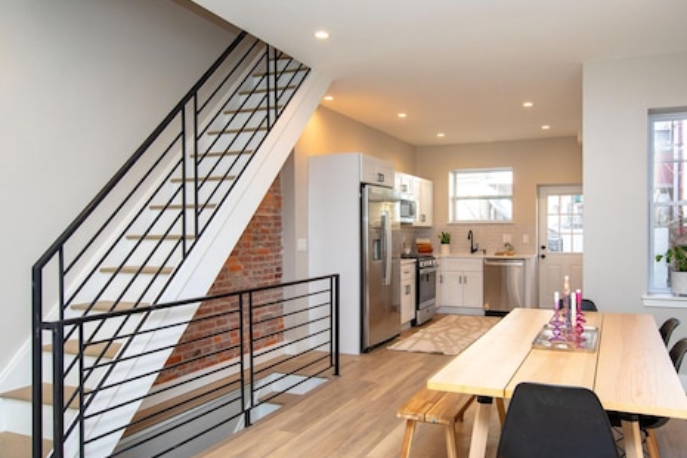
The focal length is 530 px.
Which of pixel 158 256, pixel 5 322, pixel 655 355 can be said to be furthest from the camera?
pixel 158 256

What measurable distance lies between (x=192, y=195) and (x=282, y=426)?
6.09ft

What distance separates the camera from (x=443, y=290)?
818 cm

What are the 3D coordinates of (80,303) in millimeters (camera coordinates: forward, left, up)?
(3556, 1703, -490)

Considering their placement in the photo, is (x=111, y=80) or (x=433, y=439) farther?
(x=111, y=80)

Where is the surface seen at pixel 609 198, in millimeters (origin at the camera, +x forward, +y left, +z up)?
(4236, -2188, 248)

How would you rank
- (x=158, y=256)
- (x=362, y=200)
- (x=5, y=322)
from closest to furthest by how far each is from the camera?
1. (x=5, y=322)
2. (x=158, y=256)
3. (x=362, y=200)

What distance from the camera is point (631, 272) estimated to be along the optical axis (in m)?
4.16

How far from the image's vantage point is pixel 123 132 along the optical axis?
3956 millimetres

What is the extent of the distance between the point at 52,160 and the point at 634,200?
13.9 ft

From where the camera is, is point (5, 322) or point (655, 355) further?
point (5, 322)

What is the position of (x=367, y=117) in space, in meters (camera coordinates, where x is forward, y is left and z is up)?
(6.64, -0.30, 1.38)

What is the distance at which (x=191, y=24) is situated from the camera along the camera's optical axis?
4602mm

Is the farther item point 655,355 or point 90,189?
point 90,189

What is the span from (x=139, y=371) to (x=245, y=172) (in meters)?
1.53

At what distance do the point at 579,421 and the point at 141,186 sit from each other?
3452 mm

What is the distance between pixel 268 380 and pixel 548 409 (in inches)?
135

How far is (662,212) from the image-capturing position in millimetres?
4301

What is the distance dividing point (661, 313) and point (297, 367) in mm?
3197

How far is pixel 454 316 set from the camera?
7.78 m

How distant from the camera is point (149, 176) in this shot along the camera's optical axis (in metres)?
4.22

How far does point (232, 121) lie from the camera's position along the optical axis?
15.9 feet

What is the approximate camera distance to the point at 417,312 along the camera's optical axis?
7.10 m
